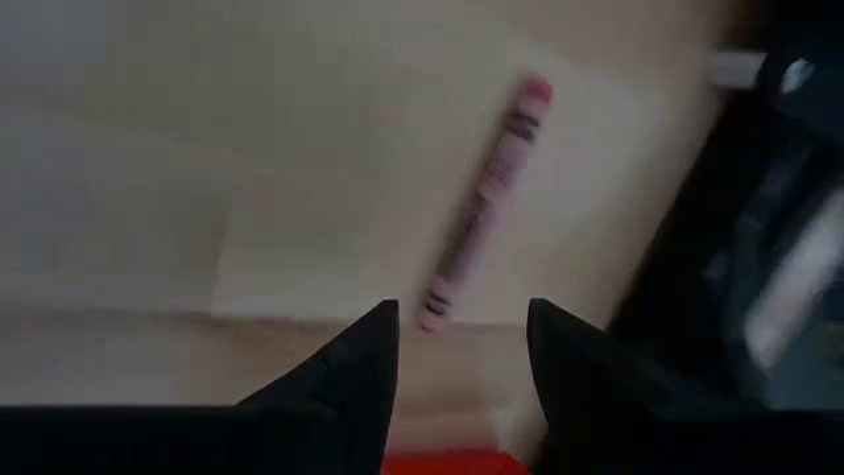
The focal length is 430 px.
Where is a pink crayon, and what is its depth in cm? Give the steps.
Location: (508, 158)
Edges: (423, 329), (544, 80)
Size in pixels = √((544 - 423)² + (329 - 80)²) = 277 px
Physical size ≈ 8.5 cm
Distance = focal length · physical size / size in pixels = 430 · 8.5 / 277 = 13.2 cm
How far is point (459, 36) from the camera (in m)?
0.10
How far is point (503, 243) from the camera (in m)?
0.14
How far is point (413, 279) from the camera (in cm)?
13.2
